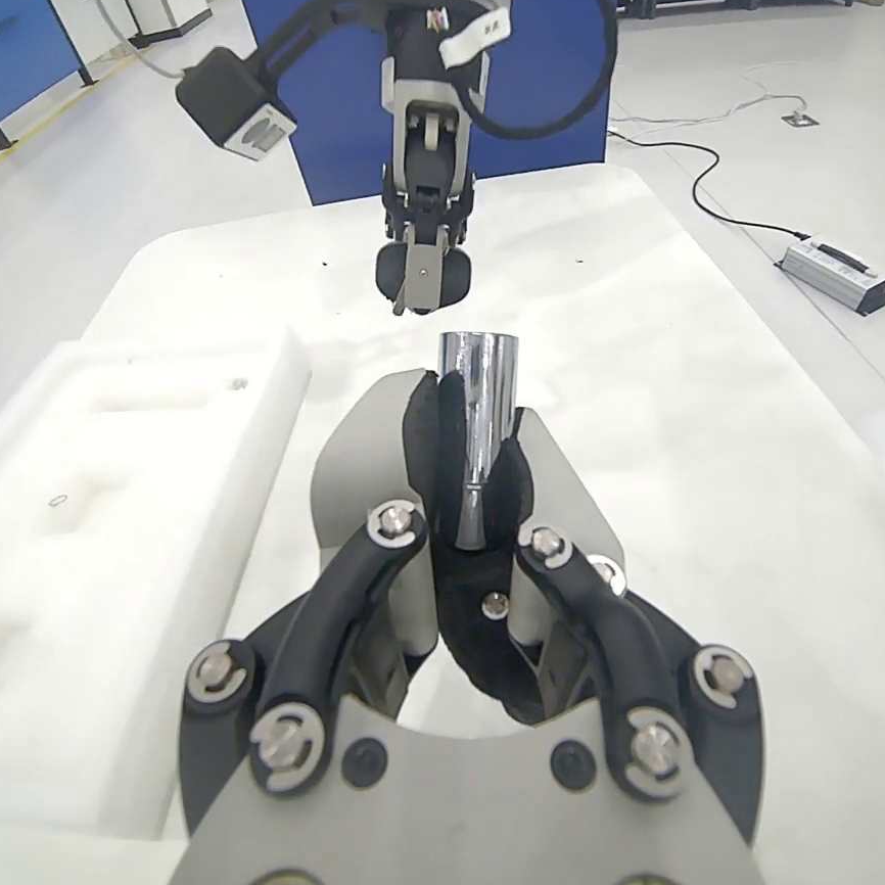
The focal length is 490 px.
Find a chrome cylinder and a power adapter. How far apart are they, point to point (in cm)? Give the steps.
Chrome cylinder: pixel (476, 364), depth ≈ 11.0 cm
Power adapter: pixel (831, 270), depth ≈ 126.7 cm
Difference across the image ≈ 103.1 cm
Depth difference = 126.7 - 11.0 = 115.7 cm
Total distance = √(difference across the image² + depth difference²) = √(103.1² + 115.7²) = 155.0 cm
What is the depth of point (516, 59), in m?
0.553
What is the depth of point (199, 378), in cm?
34.9
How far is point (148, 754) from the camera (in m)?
0.204
